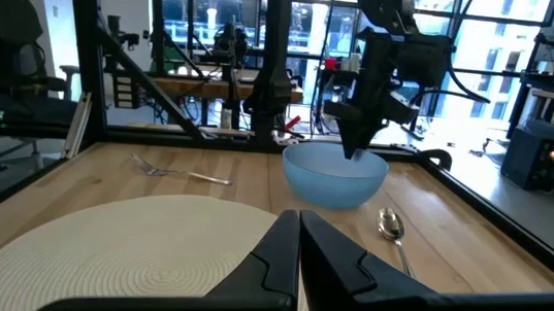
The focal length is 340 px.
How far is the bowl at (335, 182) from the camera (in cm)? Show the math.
Actual size ≈ 14.6 cm
Edge pixels: (284, 164), (378, 187)
Size in the image = √((378 - 284)² + (187 - 164)²) = 97 px
Distance from the camera = focal length · actual size / size in the image = 340 · 14.6 / 97 = 51.2 cm
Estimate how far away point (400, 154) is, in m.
0.77
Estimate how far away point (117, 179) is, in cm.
56.2
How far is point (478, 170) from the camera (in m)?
3.41
